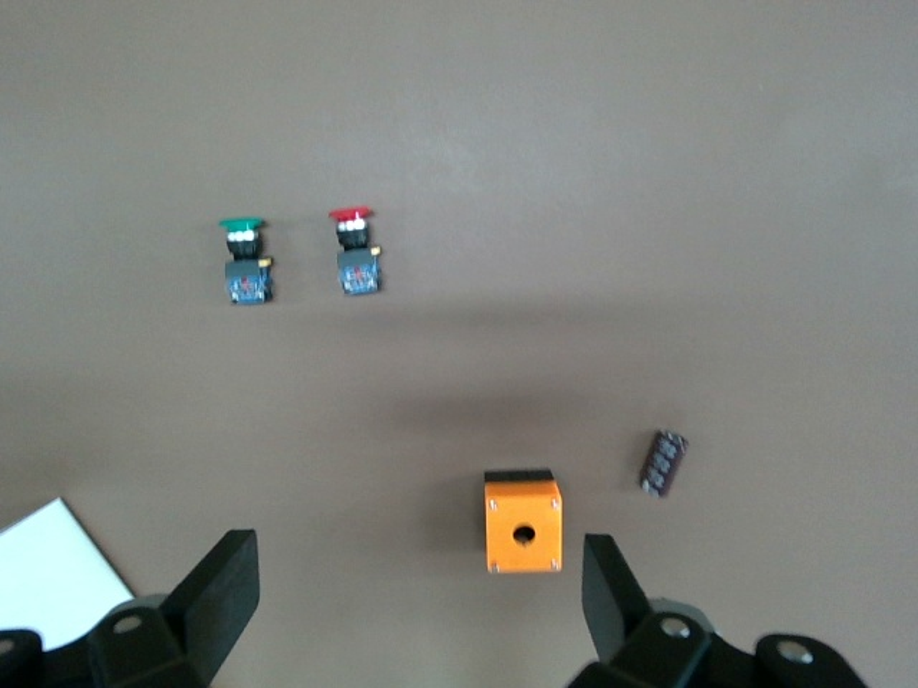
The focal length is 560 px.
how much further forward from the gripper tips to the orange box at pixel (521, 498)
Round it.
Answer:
For the fingertips to be even with the orange box at pixel (521, 498), the arm must advance 14 in.
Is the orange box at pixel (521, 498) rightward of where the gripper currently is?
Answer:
yes
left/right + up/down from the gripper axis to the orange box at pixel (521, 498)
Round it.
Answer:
To line the gripper up with the orange box at pixel (521, 498) in its own frame, it should move 3 in right and 5 in down.
